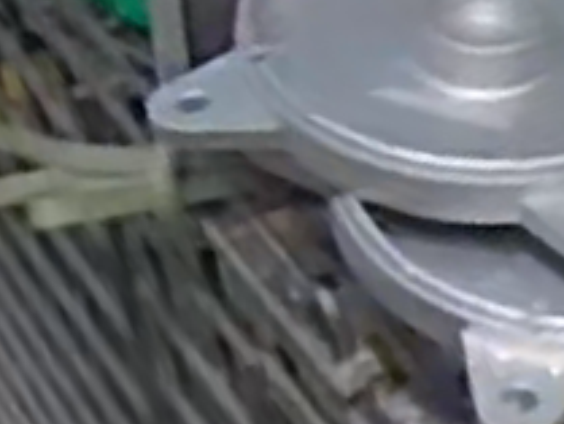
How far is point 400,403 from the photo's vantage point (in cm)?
57.3

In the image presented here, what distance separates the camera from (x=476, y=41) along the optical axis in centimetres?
53.7

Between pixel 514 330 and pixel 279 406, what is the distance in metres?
0.125

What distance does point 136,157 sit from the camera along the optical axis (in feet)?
1.820

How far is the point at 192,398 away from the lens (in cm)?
68.4

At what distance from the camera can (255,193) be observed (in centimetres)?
56.4

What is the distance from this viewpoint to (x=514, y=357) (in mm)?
482

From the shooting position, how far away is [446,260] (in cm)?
51.2

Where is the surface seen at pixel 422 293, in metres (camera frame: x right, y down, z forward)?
(0.037, 0.021, 0.492)

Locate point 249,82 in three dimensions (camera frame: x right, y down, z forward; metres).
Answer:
(-0.009, -0.036, 0.521)

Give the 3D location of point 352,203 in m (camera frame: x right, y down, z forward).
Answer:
(0.019, -0.002, 0.502)

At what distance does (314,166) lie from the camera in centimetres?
52.3

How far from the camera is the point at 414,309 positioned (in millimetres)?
496
